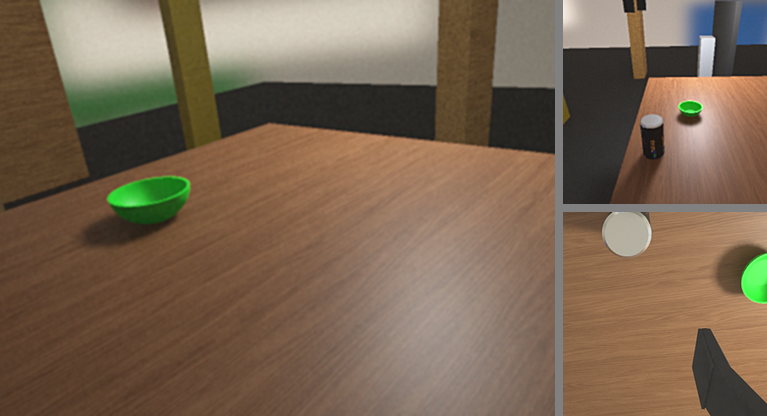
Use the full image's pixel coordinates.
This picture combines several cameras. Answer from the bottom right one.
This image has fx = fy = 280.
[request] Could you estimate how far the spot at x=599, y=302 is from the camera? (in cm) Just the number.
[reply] 54.5
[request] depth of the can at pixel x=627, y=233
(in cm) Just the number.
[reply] 36.5
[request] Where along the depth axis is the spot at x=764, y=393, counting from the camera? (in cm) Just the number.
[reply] 69.6
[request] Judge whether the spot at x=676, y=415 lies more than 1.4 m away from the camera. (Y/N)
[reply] N
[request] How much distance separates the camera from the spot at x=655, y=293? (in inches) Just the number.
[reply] 21.5
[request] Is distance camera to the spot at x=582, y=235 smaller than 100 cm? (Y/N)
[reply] Y
